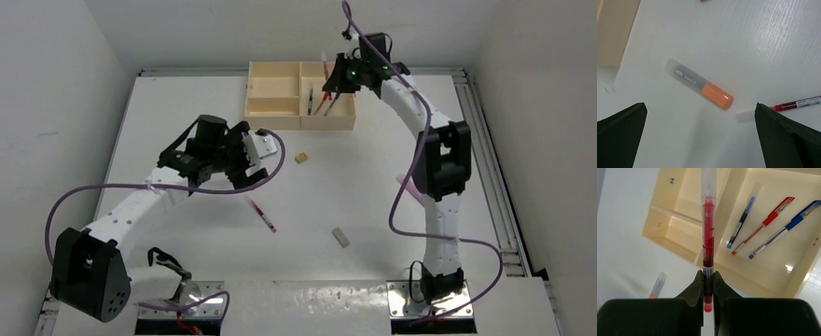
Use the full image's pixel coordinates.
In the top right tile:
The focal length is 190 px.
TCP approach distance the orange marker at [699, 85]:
108 mm
